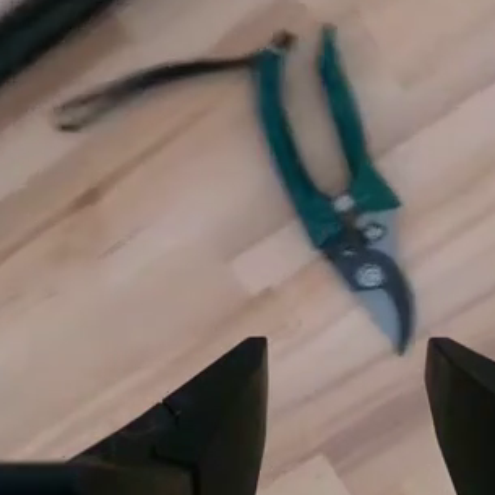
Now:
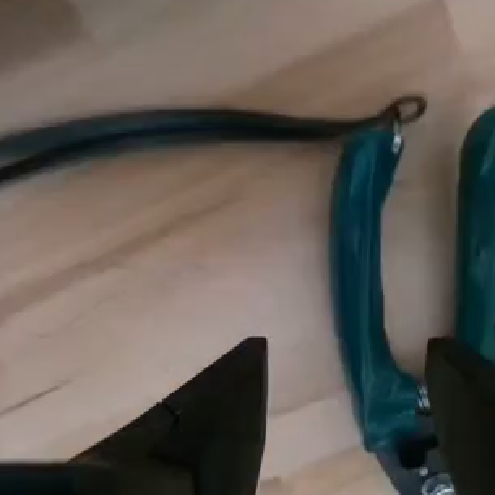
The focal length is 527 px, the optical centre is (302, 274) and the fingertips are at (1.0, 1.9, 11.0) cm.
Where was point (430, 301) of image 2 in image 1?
[330, 151]
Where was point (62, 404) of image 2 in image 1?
[143, 242]
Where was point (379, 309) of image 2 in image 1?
[299, 161]
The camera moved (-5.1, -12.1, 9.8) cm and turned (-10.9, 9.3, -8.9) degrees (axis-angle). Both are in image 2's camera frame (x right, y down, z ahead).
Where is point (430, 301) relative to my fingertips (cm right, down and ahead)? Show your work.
Same point in image 1: (330, 151)
Lens distortion: small
Without the rotation = (330, 151) rotated by (10.9, -9.3, 8.9) degrees = (272, 38)
Shift in y = 38 - 301 = -263 px
Pixels from centre = 38 - 274 = -236 px
Depth = (focal length * move down - pixels from centre * move ahead) / shift = (527 * (-12.1) - (-236) * 9.8) / (-263) = (-6376.7 - (-2312.8)) / (-263) = -4063.9 / (-263) = 15.5 cm
Right of the camera = (x - centre x) * depth / focal length = (430 - 302) * 15.5 / 527 = 3.8 cm
Down from the camera = (y - centre y) * depth / focal length = (301 - 274) * 15.5 / 527 = 0.8 cm
From the fingertips = (right, down, depth) - fingertips = (3.8, 0.8, 15.5) - (1.0, 1.9, 11.0) = (2.8, -1.1, 4.5) cm
Would the fingertips close on that exact spot? no
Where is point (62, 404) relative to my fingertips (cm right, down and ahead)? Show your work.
Same point in image 1: (143, 242)
Lens distortion: small
Without the rotation = (143, 242) rotated by (10.9, -9.3, 8.9) degrees = (52, 99)
Shift in y = 99 - 404 = -305 px
Pixels from centre = 99 - 274 = -175 px
Depth = (focal length * move down - pixels from centre * move ahead) / shift = (527 * (-12.1) - (-175) * 9.8) / (-305) = (-6376.7 - (-1715)) / (-305) = -4661.7 / (-305) = 15.3 cm
Right of the camera = (x - centre x) * depth / focal length = (62 - 302) * 15.3 / 527 = -7.0 cm
Down from the camera = (y - centre y) * depth / focal length = (404 - 274) * 15.3 / 527 = 3.8 cm
From the fingertips = (right, down, depth) - fingertips = (-7.0, 3.8, 15.3) - (1.0, 1.9, 11.0) = (-8.0, 1.9, 4.3) cm
Would the fingertips close on that exact spot? no
